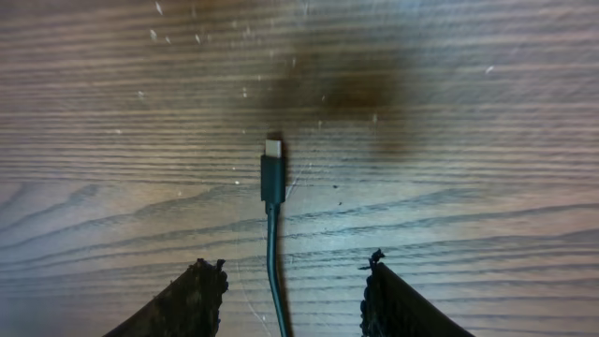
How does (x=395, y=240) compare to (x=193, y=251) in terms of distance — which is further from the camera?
(x=193, y=251)

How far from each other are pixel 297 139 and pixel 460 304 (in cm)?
11.0

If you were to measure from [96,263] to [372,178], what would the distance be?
0.171 m

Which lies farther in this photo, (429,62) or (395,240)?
(395,240)

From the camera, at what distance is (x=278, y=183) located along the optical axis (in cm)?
13.3

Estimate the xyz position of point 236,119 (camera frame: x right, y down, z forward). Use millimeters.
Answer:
(-27, -21, 133)

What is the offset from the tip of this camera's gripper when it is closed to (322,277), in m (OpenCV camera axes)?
(0.013, 0.021, 0.058)

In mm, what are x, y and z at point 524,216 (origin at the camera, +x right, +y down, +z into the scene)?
(93, 20, 123)

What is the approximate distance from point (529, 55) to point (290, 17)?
0.280 feet

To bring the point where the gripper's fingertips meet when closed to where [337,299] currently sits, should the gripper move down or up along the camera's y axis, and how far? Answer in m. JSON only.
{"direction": "down", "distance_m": 0.033}

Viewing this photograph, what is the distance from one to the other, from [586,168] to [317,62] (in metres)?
0.108

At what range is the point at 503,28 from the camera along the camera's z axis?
10.3 centimetres

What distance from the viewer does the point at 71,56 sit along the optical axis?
0.139m

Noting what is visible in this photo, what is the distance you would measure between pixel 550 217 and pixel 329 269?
0.095 metres

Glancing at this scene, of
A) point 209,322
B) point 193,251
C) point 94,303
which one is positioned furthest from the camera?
point 94,303

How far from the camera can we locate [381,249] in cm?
14.1

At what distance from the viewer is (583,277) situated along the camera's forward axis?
0.126 m

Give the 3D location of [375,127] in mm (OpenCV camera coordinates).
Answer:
(32, -16, 123)

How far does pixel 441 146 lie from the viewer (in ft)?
0.393

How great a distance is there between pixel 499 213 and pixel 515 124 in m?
0.037

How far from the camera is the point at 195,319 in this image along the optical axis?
70 mm

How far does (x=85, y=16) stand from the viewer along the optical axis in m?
0.131

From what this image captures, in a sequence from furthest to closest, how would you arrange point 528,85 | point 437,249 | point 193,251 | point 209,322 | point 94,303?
point 94,303
point 193,251
point 437,249
point 528,85
point 209,322

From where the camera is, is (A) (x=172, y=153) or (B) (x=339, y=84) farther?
(A) (x=172, y=153)

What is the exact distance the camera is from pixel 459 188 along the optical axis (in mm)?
124

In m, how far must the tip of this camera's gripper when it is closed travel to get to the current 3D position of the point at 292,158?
0.055

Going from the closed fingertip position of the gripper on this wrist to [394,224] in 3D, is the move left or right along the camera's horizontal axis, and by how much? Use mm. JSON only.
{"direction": "right", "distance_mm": 44}
